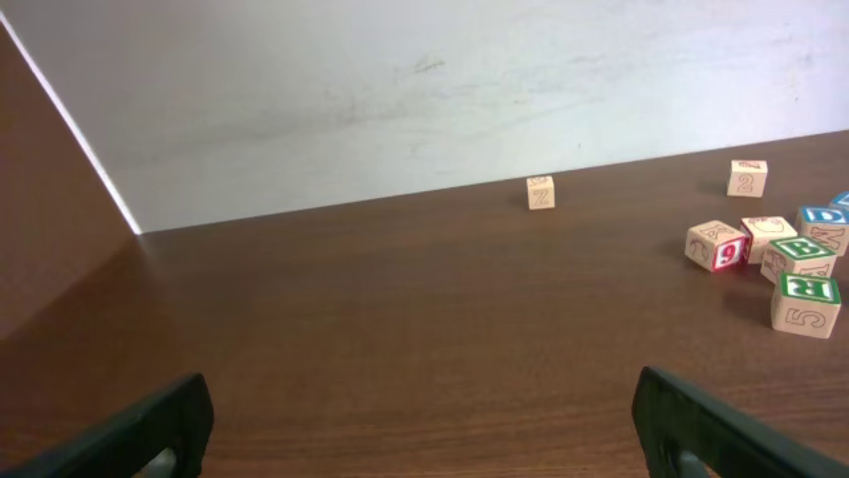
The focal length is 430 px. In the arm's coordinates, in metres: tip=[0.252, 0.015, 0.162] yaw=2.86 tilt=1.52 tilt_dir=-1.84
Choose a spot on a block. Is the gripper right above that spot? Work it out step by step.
Block: pixel (805, 296)
Going straight down, the gripper lands: below the picture
Offset right in the picture ~ 0.230 m
Offset up in the picture ~ 0.162 m
Picture right, in the arm's axes = (cos(yaw), sin(yaw)) = (cos(2.86), sin(2.86)) = (-0.961, 0.278)
Picture up, in the arm's axes = (-sin(yaw), cos(yaw)) = (-0.278, -0.961)
Move = offset right * picture right + offset up * picture up = 0.230 * (-0.961, 0.278) + 0.162 * (-0.278, -0.961) = (-0.266, -0.092) m
New position = tip + move = (0.252, 0.015) + (-0.266, -0.092) = (-0.014, -0.077) m
Distance to move = sqrt((-0.266)**2 + (-0.092)**2) = 0.281 m
Lined up (within 0.02 m)? 0.281 >= 0.02, so no
